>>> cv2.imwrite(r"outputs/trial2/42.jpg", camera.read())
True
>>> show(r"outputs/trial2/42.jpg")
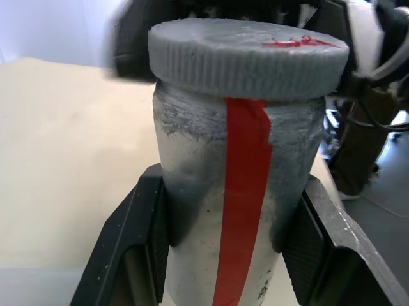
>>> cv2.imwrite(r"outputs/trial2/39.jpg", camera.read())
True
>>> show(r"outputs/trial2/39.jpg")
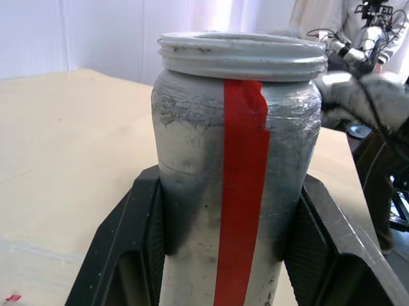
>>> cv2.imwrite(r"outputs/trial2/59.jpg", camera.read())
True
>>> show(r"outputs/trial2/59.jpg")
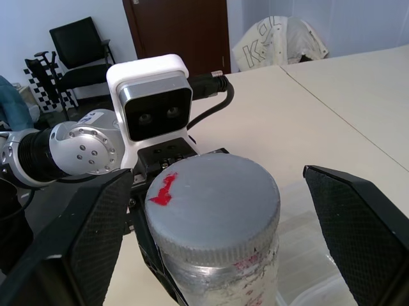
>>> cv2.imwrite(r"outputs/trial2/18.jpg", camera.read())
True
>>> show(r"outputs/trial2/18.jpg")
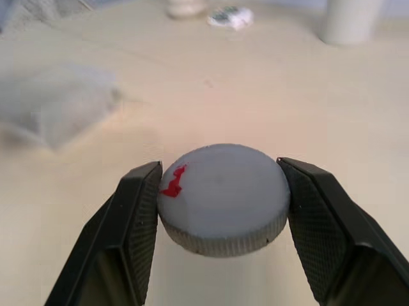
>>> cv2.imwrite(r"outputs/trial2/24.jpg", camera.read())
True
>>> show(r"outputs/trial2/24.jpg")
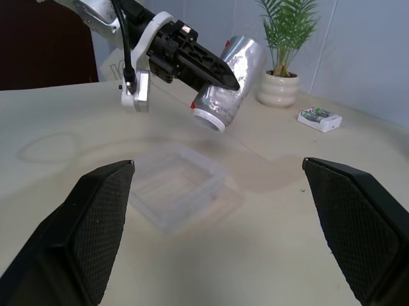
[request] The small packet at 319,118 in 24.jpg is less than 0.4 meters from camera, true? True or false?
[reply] False
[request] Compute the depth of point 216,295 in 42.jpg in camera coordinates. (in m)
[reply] 0.082 meters
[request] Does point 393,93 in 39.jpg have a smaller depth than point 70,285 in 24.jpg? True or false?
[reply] False
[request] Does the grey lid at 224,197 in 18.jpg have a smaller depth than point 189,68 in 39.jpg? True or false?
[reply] False
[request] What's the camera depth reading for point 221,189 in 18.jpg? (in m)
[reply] 0.086 meters
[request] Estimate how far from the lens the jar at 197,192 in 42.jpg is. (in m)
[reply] 0.063 meters
